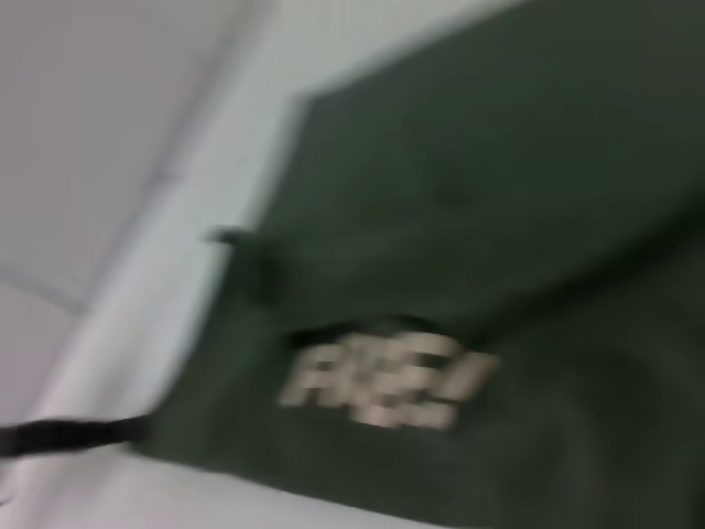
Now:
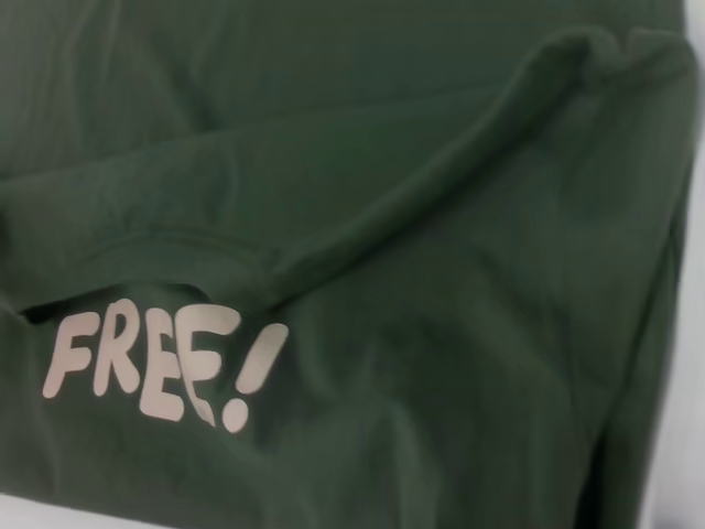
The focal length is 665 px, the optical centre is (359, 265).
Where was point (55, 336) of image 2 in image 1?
[306, 359]
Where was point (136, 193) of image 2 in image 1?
[379, 251]
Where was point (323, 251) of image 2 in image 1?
[528, 293]
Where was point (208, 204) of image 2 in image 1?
[436, 259]
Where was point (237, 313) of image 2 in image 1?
[455, 341]
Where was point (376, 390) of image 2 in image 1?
[567, 405]
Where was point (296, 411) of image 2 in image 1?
[496, 421]
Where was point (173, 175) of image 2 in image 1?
[410, 238]
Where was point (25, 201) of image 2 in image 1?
[295, 259]
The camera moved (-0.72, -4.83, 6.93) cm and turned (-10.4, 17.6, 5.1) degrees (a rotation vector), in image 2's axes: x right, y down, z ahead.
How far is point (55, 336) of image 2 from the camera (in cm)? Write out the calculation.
Same point in image 1: (306, 359)
Lens distortion: small
Without the rotation = (306, 359) rotated by (10.4, -17.6, -5.1) degrees = (94, 253)
Parallax in y = 253 - 336 = -83 px
Pixels from centre = 253 - 265 = -12 px
Depth = (focal length * move down - pixels from centre * move ahead) / parallax = (665 * (-4.83) - (-12) * 6.93) / (-83) = (-3211.95 - (-83.16)) / (-83) = -3128.79 / (-83) = 37.7 cm
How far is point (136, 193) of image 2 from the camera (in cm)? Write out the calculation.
Same point in image 1: (379, 251)
Lens distortion: small
Without the rotation = (379, 251) rotated by (10.4, -17.6, -5.1) degrees = (161, 132)
Parallax in y = 132 - 193 = -61 px
Pixels from centre = 132 - 265 = -133 px
Depth = (focal length * move down - pixels from centre * move ahead) / parallax = (665 * (-4.83) - (-133) * 6.93) / (-61) = (-3211.95 - (-921.69)) / (-61) = -2290.26 / (-61) = 37.5 cm
